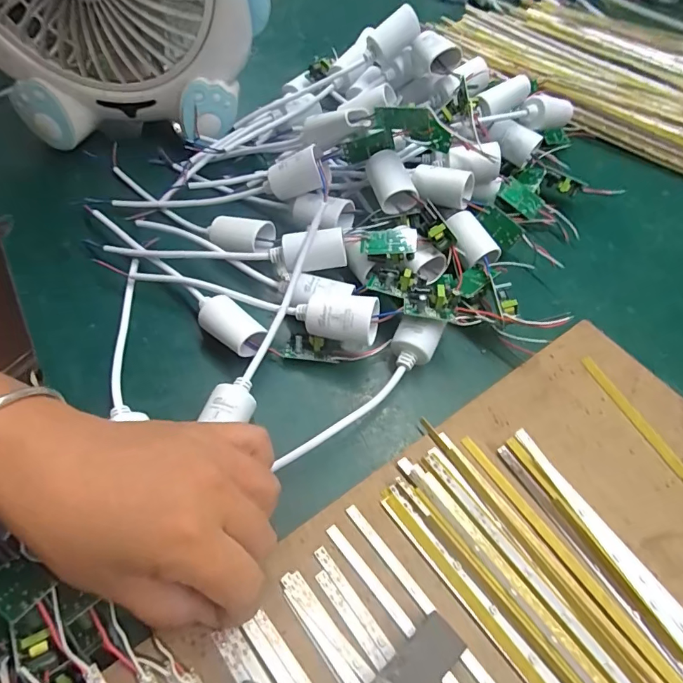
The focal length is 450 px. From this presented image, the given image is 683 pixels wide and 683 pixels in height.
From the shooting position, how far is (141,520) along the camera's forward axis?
179 mm

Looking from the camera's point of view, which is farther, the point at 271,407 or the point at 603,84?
the point at 603,84

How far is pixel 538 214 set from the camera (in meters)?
0.383

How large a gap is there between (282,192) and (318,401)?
170mm

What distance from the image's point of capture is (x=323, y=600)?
0.751 feet

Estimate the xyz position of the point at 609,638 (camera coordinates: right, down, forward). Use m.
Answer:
(0.131, 0.146, 0.223)

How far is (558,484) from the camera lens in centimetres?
25.2

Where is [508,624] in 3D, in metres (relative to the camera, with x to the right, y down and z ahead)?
(0.082, 0.140, 0.224)

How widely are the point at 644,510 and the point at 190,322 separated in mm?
309

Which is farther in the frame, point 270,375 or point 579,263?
point 579,263

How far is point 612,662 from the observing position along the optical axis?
0.217 m

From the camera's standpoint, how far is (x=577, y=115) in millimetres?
456

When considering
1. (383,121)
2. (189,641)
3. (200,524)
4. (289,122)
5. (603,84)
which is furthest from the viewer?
(603,84)

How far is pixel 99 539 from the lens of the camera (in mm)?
178

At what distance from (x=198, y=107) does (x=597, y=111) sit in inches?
15.42

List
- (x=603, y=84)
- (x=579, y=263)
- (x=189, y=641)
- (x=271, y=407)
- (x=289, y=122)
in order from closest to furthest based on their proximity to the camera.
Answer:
1. (x=189, y=641)
2. (x=271, y=407)
3. (x=579, y=263)
4. (x=289, y=122)
5. (x=603, y=84)

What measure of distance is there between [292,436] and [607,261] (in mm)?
295

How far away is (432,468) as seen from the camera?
0.264 meters

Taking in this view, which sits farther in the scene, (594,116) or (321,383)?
(594,116)

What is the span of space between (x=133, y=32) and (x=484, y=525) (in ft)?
1.454

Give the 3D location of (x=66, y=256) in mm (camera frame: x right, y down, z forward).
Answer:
(-216, -67, 357)

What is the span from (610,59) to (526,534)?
55.9 cm

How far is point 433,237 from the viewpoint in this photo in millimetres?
309
